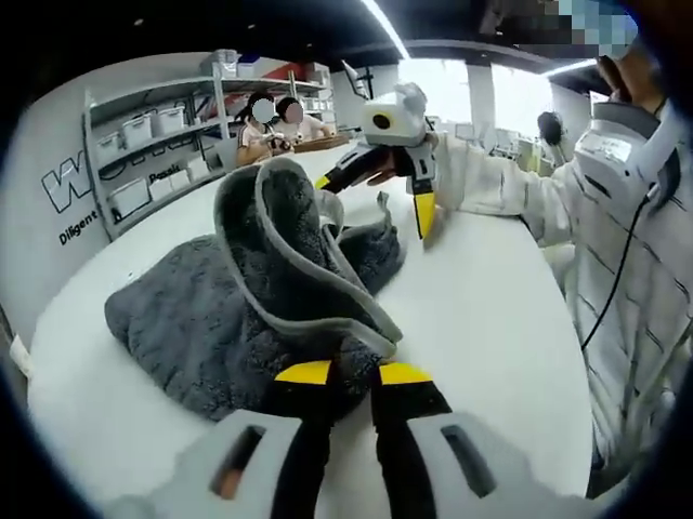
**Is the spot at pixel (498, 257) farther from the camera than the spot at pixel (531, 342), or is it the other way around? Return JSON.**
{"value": "spot at pixel (498, 257)"}

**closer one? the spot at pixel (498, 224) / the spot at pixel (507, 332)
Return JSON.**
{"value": "spot at pixel (507, 332)"}

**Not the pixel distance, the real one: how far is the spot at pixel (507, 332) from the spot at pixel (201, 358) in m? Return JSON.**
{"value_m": 0.222}

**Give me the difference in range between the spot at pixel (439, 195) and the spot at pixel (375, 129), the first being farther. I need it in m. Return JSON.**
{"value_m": 0.058}

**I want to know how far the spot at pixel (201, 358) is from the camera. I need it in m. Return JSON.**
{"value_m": 0.129}

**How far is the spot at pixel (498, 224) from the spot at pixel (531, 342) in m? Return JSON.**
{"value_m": 0.198}

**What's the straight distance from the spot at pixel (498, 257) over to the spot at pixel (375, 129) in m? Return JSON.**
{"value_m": 0.212}

